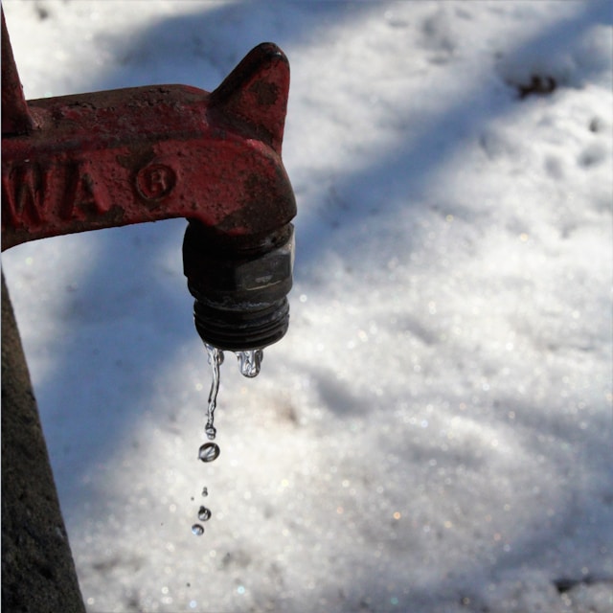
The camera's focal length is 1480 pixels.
For a 0.05 m opening, is the black nozzle at pixel <238, 286> narrow enough?
a: No
b: Yes

b

